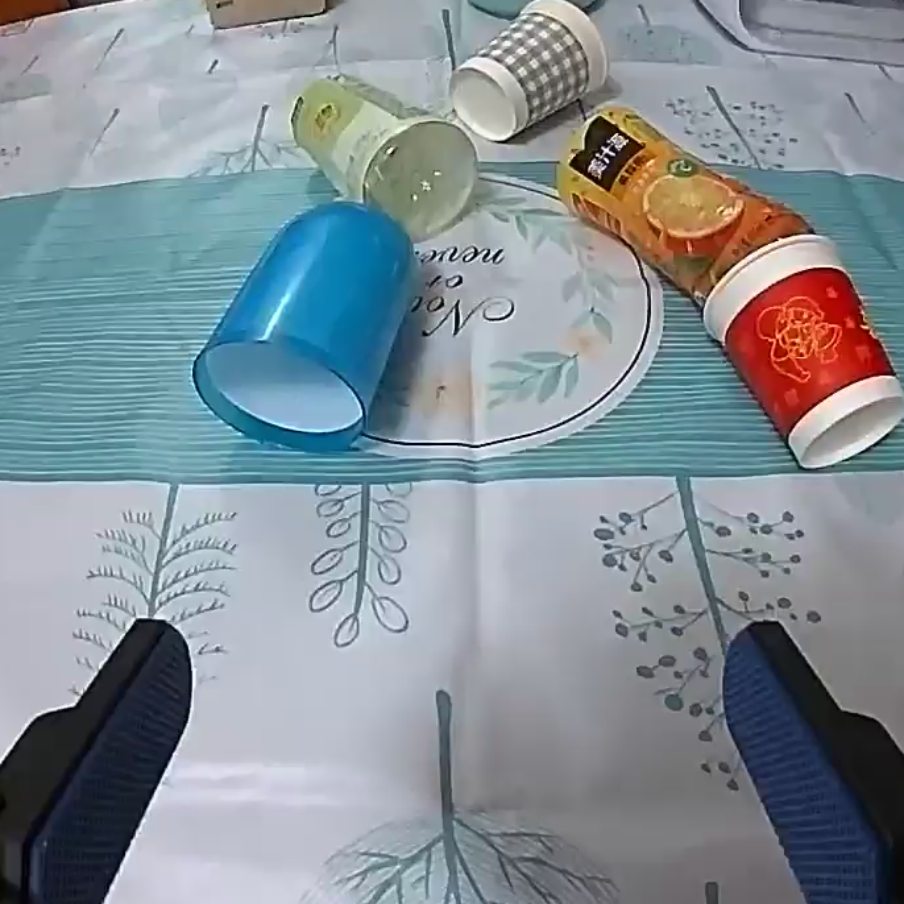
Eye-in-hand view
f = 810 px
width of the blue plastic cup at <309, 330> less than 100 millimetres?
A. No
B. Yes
B
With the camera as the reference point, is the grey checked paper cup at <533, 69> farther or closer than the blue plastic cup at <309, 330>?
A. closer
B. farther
B
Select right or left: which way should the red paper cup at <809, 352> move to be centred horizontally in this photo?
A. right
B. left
B
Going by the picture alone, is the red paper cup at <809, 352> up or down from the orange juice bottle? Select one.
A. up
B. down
B
